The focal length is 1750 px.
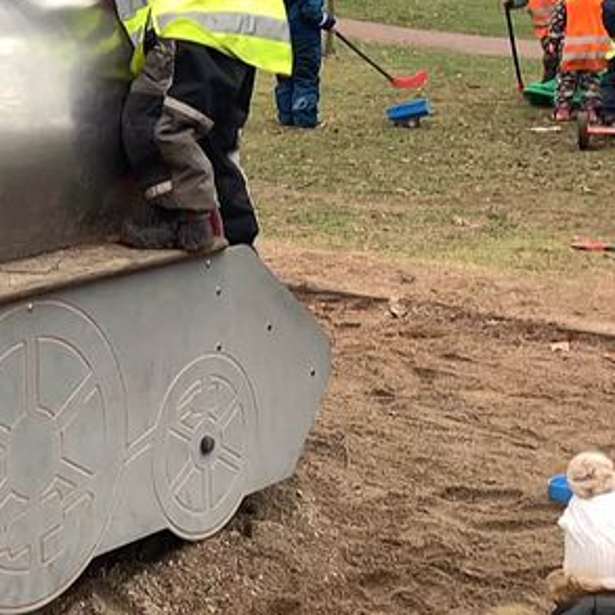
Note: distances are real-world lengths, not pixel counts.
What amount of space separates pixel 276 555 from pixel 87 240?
1.02m

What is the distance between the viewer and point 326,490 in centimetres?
518

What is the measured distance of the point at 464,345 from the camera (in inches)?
270

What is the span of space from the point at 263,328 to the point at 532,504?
3.34 ft

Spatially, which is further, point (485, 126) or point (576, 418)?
point (485, 126)

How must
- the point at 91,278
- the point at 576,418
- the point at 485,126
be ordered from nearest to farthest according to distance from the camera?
1. the point at 91,278
2. the point at 576,418
3. the point at 485,126

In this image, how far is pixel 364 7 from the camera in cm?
2452

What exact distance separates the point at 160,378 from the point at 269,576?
607mm

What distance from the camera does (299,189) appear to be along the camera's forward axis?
35.6 feet

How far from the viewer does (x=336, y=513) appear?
501 cm

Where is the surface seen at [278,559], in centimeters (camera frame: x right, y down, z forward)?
(-8, 66, 468)

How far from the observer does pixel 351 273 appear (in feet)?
26.1

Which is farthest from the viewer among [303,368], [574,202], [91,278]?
[574,202]

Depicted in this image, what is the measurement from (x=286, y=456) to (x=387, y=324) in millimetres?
2217

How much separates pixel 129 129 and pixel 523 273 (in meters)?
4.20

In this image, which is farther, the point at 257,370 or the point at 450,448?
the point at 450,448

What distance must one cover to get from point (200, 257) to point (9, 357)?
68 centimetres

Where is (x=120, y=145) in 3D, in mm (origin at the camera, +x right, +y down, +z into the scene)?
(-461, -399, 4295)

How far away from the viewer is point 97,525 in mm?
4284

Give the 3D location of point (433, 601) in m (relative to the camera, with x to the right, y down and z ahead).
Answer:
(0.31, 0.73, 4.48)

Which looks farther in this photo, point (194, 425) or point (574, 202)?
point (574, 202)

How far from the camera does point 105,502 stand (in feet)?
14.1

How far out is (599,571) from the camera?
2.66m
